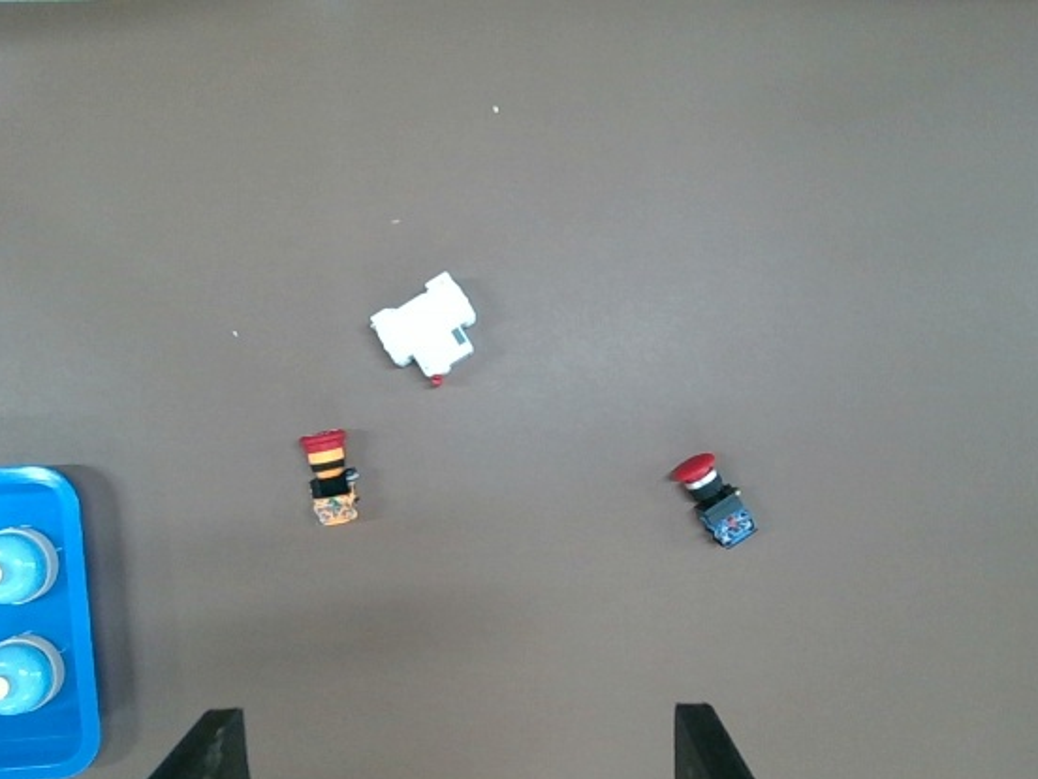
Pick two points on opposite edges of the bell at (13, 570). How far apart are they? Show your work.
Real size ≈ 6.3 cm
Edges: (13, 527), (13, 604)
Size in the image = 604 - 527 = 77 px
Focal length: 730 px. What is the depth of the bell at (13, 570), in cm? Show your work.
Depth = focal length · real size / size in the image = 730 · 6.3 / 77 = 59.7 cm
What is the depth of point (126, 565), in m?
0.626
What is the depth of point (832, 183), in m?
0.631
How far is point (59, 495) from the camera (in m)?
0.590
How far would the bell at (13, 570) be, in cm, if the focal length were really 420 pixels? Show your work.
Depth = focal length · real size / size in the image = 420 · 6.3 / 77 = 34.4 cm
